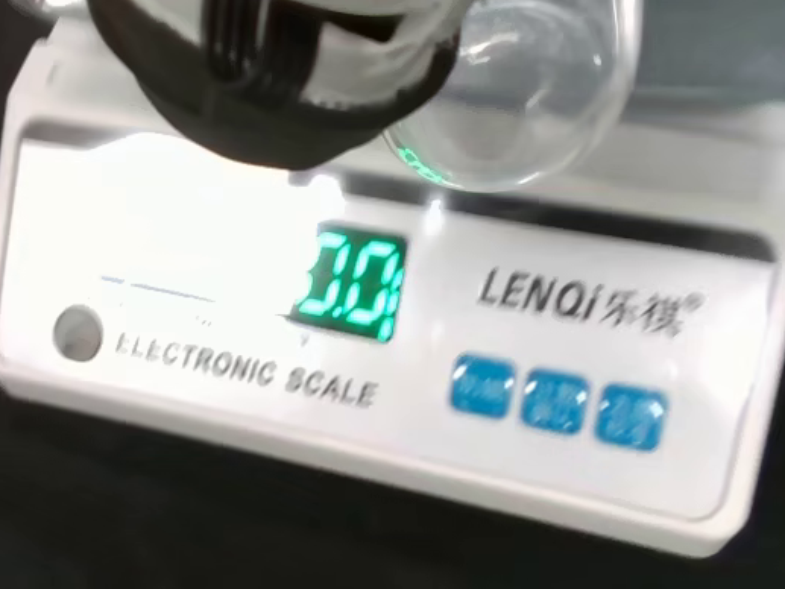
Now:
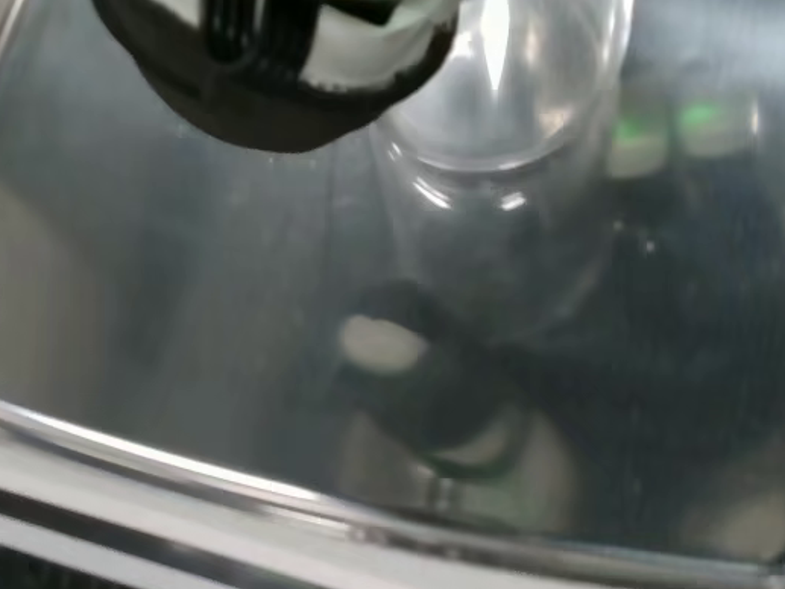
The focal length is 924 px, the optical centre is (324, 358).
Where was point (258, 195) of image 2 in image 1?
out of view
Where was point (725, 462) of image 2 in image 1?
[752, 26]
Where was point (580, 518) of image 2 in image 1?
[646, 69]
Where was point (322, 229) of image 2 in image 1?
out of view
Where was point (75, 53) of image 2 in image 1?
out of view
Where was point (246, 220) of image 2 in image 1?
out of view
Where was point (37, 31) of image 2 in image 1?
out of view
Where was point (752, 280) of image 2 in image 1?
out of view
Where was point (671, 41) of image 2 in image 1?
out of view
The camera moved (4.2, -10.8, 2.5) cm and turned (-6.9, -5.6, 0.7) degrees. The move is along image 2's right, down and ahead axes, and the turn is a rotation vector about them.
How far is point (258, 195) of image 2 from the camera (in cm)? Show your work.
Same point in image 1: out of view, so can't triangulate
Depth ≈ 18.3 cm
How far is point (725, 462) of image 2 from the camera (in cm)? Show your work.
Same point in image 1: (752, 26)
Lens distortion: small
Corrected for the turn = (752, 26) rotated by (6.9, 5.6, -0.7) degrees = (890, -135)
Disparity in y = -135 - 462 = -597 px
Pixels from centre = -135 - 358 = -493 px
Depth = (focal length × move down - pixels from centre × move ahead) / disparity = (924 × (-10.8) - (-493) × 2.5) / (-597) = (-9979.2 - (-1232.5)) / (-597) = -8746.7 / (-597) = 14.7 cm
